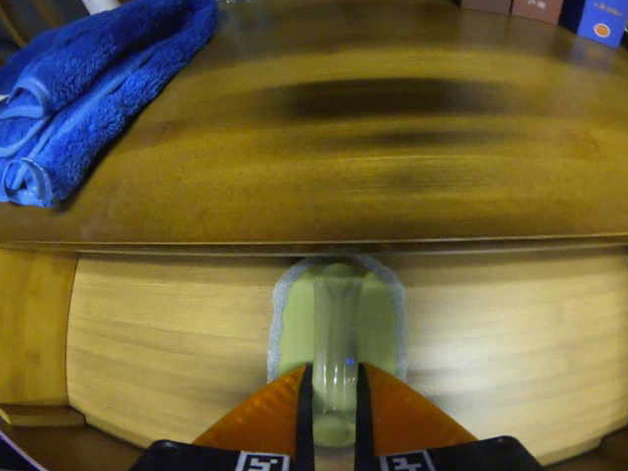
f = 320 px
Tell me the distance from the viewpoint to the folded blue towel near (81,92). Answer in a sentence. As far as I can tell, the folded blue towel near (81,92) is 11.6 cm from the camera.
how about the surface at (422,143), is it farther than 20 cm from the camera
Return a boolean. false
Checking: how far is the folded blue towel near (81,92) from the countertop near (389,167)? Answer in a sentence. Going straight from the folded blue towel near (81,92) to the countertop near (389,167) covers 15.3 cm.
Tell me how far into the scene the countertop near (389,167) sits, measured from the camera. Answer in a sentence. From the lens, the countertop near (389,167) is about 10.3 cm away.
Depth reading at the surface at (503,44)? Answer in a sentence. Seen from the camera, the surface at (503,44) lies at a depth of 12.5 cm.
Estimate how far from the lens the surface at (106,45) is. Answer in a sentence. Measured from the camera, the surface at (106,45) is 11.2 cm away.
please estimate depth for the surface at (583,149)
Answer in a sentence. The distance between the lens and the surface at (583,149) is 9.0 cm.
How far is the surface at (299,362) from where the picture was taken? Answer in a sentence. In this image, the depth of the surface at (299,362) is roughly 10.8 cm.
